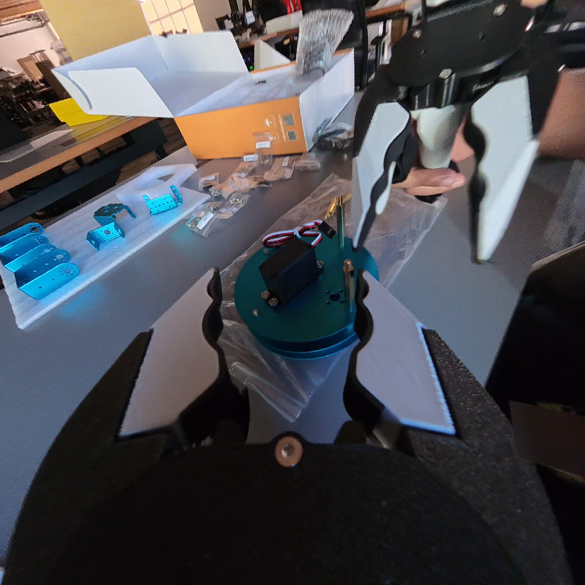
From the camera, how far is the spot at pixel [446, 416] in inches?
Approx. 2.4 in
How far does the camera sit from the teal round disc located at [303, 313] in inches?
Approx. 7.2 in
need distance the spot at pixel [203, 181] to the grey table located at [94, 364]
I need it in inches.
Approx. 14.1 in
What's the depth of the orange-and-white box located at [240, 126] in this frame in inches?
Approx. 18.3 in
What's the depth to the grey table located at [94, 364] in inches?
Approx. 9.8 in
